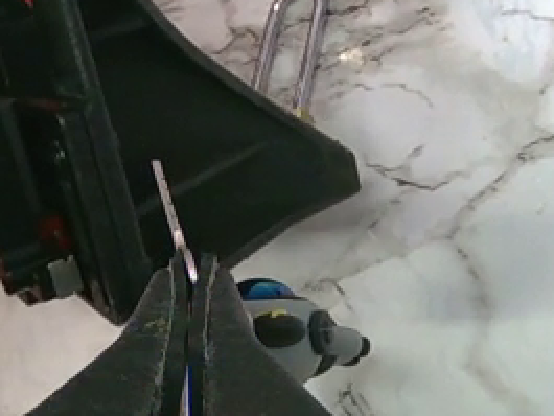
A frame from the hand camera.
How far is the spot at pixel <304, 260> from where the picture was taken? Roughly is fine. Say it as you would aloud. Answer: twenty-seven centimetres
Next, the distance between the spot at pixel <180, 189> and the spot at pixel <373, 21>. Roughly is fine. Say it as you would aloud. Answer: eleven centimetres
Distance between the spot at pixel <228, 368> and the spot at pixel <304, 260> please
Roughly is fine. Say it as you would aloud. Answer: seventeen centimetres
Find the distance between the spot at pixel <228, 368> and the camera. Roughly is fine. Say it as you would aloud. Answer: ten centimetres
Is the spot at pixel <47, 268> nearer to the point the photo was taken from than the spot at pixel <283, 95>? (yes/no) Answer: yes
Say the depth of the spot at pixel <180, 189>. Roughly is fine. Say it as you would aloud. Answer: nineteen centimetres
